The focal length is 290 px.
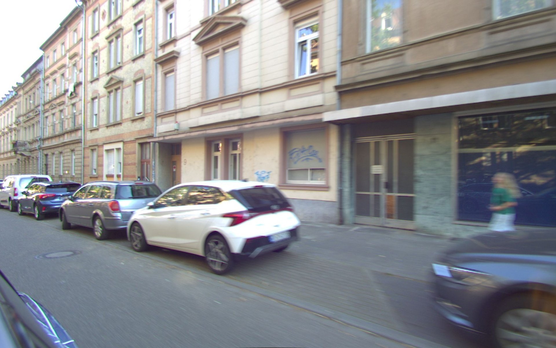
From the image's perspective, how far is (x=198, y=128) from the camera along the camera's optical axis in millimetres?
13362

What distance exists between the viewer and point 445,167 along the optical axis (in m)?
7.07

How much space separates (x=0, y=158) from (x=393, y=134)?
6041cm

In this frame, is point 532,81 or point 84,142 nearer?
point 532,81

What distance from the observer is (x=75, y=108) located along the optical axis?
24653mm

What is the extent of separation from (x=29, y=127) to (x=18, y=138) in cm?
525

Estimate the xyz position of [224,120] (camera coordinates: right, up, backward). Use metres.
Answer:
(-2.04, 2.12, -12.07)

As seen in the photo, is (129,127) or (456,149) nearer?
(456,149)

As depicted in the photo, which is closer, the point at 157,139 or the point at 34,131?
the point at 157,139

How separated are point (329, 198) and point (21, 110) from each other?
4365 centimetres

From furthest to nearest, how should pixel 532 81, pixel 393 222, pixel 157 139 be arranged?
pixel 157 139
pixel 393 222
pixel 532 81

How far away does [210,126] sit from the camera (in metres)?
12.9

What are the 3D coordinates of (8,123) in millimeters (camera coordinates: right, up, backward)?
(-38676, 6982, -42128)

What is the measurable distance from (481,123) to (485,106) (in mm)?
4095

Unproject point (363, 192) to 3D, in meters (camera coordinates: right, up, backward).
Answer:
(2.72, -0.57, -8.78)

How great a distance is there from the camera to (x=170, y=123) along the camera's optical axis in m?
14.9

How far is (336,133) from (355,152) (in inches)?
32.3

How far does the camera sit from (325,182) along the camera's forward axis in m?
9.59

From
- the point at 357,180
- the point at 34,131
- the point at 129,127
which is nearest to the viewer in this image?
the point at 357,180

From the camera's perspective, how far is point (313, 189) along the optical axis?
31.0 ft

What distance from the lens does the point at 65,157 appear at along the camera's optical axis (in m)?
25.1

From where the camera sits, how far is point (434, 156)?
287 inches

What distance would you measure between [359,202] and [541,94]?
4767mm
